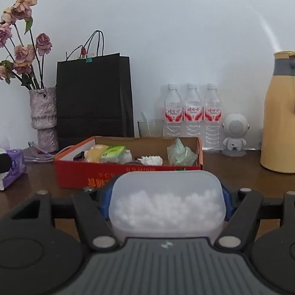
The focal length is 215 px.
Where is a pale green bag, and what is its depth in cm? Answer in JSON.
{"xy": [181, 154], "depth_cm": 54.0}
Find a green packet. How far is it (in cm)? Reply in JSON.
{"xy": [114, 151], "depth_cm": 52.1}
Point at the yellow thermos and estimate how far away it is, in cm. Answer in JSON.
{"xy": [286, 114], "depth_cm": 46.5}
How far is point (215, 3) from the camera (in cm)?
62.8
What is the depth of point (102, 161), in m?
0.500
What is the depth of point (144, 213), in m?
0.085
